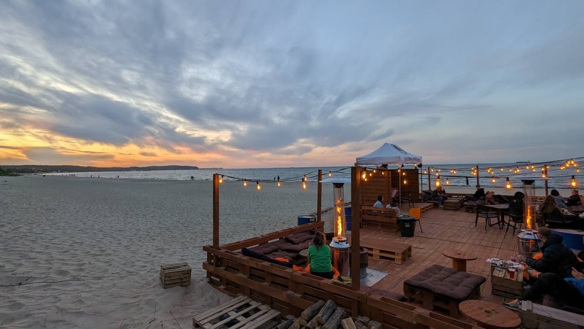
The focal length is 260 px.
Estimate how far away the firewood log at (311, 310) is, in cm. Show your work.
Edges: (302, 318), (324, 300)
Actual size ≈ 41.1 cm
Apparent size = √((324 − 302)² + (318 − 300)²) = 28 px
Depth = focal length × actual size / apparent size = 260 × 41.1 / 28 = 381.6 cm
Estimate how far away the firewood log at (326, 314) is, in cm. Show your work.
Edges: (333, 301), (318, 324)
Actual size ≈ 40.5 cm
Apparent size = √((333 − 318)² + (324 − 301)²) = 27 px
Depth = focal length × actual size / apparent size = 260 × 40.5 / 27 = 390.0 cm
